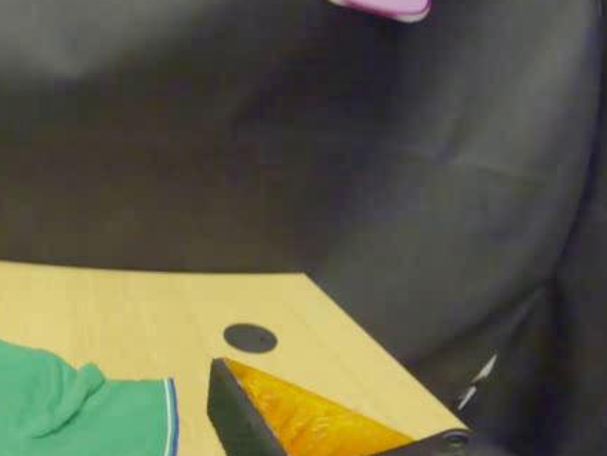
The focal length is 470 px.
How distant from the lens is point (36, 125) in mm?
358

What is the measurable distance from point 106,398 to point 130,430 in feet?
0.136

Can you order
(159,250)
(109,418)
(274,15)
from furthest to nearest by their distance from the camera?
(159,250) → (274,15) → (109,418)

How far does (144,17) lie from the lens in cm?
35.4

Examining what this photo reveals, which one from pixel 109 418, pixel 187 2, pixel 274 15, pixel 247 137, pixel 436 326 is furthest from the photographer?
pixel 436 326

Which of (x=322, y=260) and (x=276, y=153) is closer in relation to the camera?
(x=276, y=153)

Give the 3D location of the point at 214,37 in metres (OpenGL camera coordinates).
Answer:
(-0.073, 0.200, -0.389)

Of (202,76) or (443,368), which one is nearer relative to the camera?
(202,76)

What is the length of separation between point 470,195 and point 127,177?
1.401 feet

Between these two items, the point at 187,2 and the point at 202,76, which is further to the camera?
the point at 202,76

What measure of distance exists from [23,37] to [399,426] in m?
0.524

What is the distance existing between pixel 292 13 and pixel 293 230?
0.284 m

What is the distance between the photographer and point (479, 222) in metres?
0.586

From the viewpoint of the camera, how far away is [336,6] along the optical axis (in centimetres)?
41.9

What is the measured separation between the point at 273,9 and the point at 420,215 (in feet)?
1.079

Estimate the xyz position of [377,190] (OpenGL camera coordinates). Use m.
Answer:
(0.094, 0.048, -0.562)

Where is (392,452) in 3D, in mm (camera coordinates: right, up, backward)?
(27, -57, -93)

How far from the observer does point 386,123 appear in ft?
1.705

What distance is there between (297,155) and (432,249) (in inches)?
9.32

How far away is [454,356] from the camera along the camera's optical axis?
2.196 feet

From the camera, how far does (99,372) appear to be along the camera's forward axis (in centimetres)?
32.3

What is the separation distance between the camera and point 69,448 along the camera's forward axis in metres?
0.239

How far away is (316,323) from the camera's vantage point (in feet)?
1.669
